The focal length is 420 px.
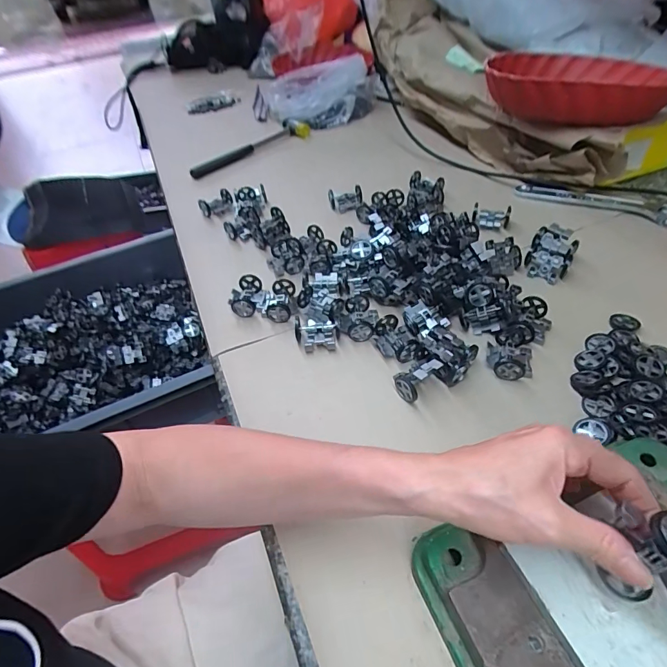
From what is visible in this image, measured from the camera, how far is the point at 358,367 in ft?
1.44

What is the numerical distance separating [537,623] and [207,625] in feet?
0.98

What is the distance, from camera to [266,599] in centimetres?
40.7

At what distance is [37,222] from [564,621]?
1406mm

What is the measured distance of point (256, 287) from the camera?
51.6 cm

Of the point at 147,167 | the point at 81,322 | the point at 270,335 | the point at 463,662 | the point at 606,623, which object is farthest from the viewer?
the point at 147,167

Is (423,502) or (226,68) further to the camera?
(226,68)

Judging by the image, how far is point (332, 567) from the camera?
307 mm

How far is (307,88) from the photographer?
88.2 cm

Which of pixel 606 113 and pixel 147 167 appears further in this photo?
pixel 147 167

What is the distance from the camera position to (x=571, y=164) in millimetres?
562

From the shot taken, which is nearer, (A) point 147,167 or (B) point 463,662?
(B) point 463,662

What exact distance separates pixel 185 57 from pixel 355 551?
4.382 ft

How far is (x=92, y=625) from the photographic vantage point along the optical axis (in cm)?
38.8

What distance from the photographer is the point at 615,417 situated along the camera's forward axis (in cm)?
35.6

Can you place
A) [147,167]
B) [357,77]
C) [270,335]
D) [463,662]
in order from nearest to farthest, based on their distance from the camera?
1. [463,662]
2. [270,335]
3. [357,77]
4. [147,167]

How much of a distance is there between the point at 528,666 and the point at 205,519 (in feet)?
0.71

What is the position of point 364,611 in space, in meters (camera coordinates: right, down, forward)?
(0.021, 0.192, 0.287)

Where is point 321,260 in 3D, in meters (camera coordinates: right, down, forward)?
(-0.015, -0.092, 0.533)

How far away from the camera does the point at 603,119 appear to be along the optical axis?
1.680 ft

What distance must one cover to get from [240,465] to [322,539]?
0.10m

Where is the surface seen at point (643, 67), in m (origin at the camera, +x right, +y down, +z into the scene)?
(0.455, -0.390, 0.626)

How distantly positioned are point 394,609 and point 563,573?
4.44 inches
